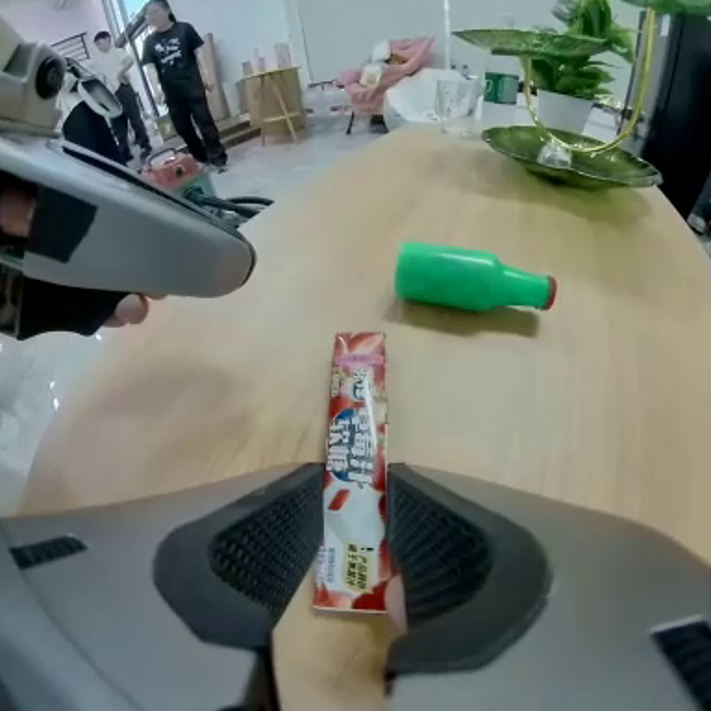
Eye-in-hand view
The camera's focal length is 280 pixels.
the green bottle at (469, 278) grip opening	4 centimetres
distance the green bottle at (469, 278) to the red snack bar at (354, 404)	9 centimetres
the green bottle at (469, 278) distance to camera	15 centimetres
